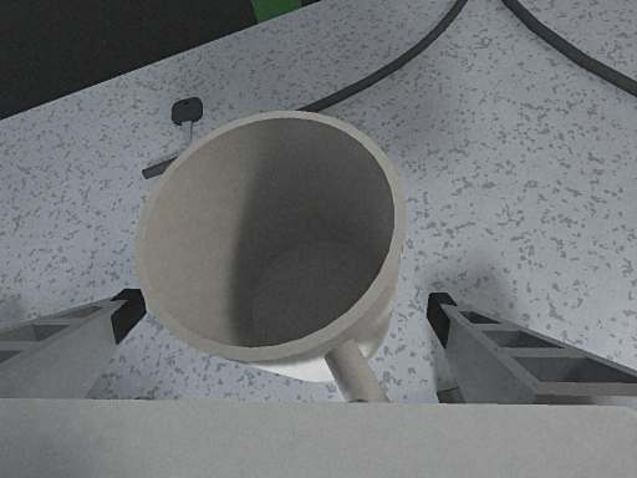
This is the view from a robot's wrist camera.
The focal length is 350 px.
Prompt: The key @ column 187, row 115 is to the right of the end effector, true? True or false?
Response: False.

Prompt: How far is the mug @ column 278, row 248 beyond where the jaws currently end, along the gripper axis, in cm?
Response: 7.4

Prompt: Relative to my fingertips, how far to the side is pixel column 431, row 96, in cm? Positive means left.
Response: -8.7

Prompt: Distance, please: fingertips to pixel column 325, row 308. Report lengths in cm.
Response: 6.7

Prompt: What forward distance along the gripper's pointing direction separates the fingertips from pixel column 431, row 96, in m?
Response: 0.149

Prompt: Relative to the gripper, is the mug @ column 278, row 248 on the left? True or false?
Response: True.

